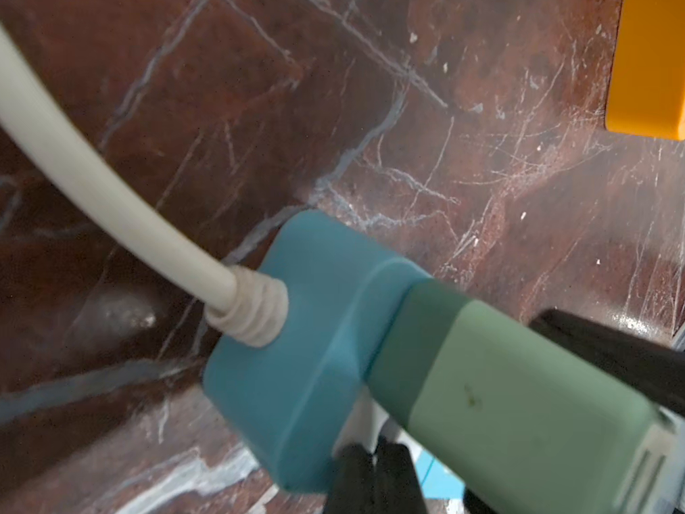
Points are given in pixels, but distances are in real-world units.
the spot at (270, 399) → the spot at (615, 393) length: 59 mm
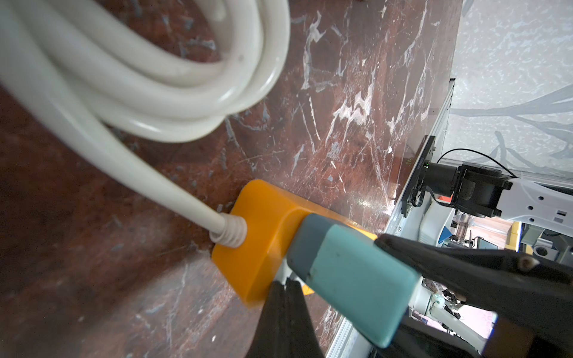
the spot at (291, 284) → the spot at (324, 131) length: 105 mm
